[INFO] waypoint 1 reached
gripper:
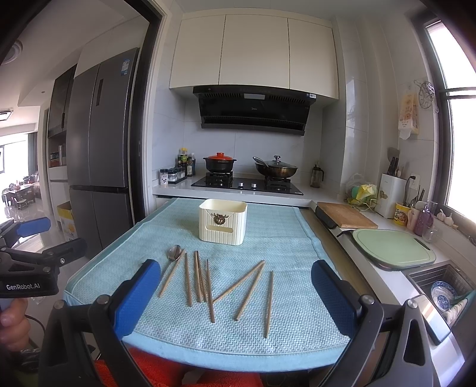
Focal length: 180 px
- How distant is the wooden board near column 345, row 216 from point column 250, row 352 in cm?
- approx. 71.5cm
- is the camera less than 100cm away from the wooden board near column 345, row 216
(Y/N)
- Y
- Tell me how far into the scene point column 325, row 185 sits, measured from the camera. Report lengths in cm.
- approx. 134.3cm
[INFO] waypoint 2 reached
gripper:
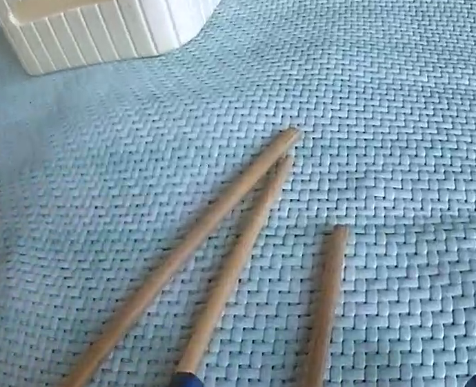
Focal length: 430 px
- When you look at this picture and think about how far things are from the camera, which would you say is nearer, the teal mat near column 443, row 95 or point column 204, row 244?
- point column 204, row 244
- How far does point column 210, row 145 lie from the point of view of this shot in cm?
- approx. 20.3cm
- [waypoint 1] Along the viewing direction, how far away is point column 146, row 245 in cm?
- approx. 57.9cm
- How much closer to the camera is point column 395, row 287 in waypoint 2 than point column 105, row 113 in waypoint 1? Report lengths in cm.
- 80.2cm
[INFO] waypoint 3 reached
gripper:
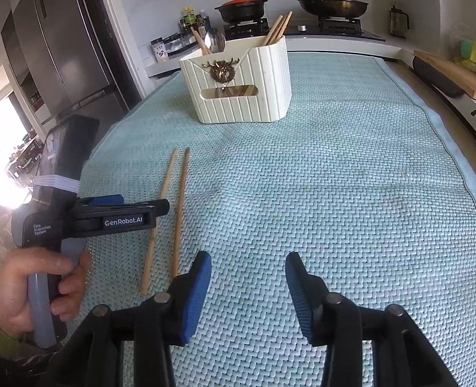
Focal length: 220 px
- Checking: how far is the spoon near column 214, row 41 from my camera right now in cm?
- approx. 33.5cm
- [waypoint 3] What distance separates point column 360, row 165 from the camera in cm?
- approx. 23.0cm
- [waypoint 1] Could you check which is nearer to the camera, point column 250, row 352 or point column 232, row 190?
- point column 250, row 352
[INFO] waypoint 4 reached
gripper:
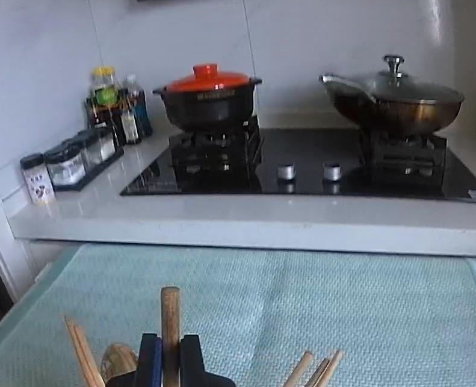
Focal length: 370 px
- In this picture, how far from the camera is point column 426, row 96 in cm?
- approx. 63.7cm
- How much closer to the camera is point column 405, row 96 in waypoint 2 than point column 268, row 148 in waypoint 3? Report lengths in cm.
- 7.5cm
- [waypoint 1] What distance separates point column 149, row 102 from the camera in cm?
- approx. 90.2cm
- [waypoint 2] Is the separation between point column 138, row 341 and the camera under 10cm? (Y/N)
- N
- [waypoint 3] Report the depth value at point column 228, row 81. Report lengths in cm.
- approx. 28.9cm
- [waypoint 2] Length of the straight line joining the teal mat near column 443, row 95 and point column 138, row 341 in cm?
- approx. 18.3cm
